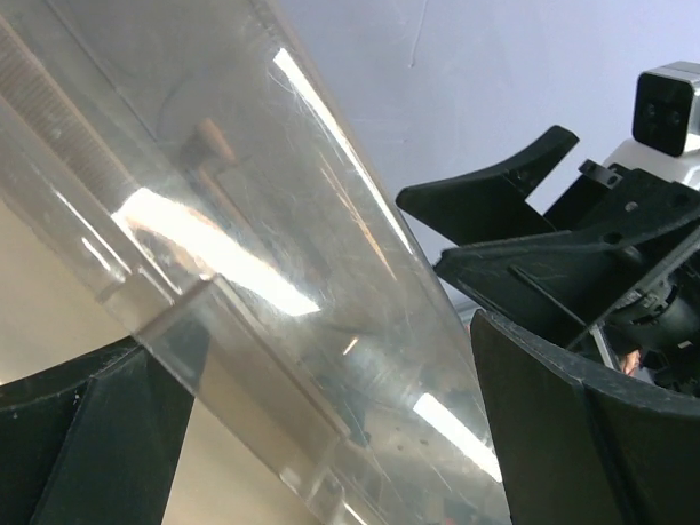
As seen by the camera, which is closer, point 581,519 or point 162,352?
point 581,519

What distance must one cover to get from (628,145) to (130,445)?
0.300 meters

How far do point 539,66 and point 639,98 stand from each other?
0.286 meters

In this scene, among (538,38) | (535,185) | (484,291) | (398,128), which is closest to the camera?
(484,291)

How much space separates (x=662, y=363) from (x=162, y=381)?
33.3cm

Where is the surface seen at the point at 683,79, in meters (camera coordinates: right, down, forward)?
(0.169, -0.093, 0.226)

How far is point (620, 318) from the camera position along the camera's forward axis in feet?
0.903

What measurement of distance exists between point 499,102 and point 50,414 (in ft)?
1.832

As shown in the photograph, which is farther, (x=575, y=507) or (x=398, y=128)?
(x=398, y=128)

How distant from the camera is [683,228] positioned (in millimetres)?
200

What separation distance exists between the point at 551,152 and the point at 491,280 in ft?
0.393

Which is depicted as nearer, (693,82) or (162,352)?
(162,352)

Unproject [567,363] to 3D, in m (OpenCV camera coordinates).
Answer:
(0.047, 0.022, 0.096)

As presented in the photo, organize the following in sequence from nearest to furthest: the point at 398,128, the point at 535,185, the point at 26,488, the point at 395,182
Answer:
the point at 26,488 → the point at 535,185 → the point at 398,128 → the point at 395,182

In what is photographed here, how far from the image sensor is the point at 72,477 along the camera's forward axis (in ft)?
0.243

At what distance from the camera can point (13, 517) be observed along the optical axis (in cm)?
6.6

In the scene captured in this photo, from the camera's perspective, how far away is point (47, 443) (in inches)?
2.67

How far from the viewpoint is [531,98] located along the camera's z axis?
530mm

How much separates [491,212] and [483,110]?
0.294 metres

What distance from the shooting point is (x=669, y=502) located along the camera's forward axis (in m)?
0.063

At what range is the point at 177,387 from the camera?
0.120 metres

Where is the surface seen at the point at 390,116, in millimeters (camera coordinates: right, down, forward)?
(50, -180, 550)

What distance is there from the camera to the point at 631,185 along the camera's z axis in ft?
0.783
